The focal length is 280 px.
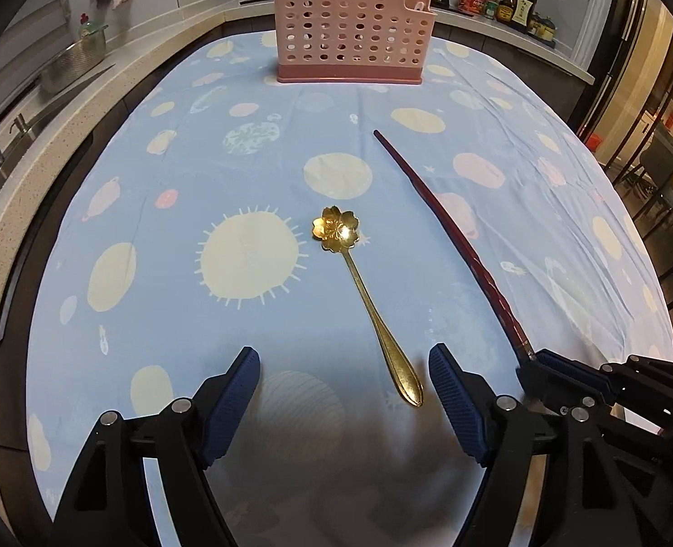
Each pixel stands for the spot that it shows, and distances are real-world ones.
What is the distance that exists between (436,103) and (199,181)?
257mm

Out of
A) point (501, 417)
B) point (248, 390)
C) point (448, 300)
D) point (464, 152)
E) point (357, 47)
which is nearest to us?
point (501, 417)

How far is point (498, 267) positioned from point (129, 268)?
0.244 m

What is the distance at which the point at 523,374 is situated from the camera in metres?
0.121

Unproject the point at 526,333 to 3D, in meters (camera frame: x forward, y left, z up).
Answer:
(0.138, -0.114, -0.036)

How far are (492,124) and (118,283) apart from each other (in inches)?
14.87

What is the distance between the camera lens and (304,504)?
0.315 feet

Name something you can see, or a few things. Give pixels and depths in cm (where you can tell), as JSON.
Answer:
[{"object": "chopstick", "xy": [450, 232], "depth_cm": 16.8}, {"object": "pink basket", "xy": [351, 28]}, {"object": "gold spoon", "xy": [368, 305], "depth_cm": 14.5}, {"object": "blue patterned tablecloth", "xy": [205, 169], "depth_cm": 19.2}]

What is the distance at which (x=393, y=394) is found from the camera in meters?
0.123

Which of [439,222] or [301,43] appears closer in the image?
[439,222]

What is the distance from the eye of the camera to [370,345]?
13.5cm

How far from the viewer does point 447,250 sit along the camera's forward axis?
0.533ft

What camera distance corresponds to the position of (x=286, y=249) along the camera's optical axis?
0.160 m

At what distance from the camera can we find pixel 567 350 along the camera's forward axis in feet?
0.428

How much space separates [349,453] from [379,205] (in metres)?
0.146

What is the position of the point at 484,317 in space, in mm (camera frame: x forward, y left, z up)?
(142, -84, -25)

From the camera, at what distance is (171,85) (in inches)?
11.34

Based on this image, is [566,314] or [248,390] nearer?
[248,390]
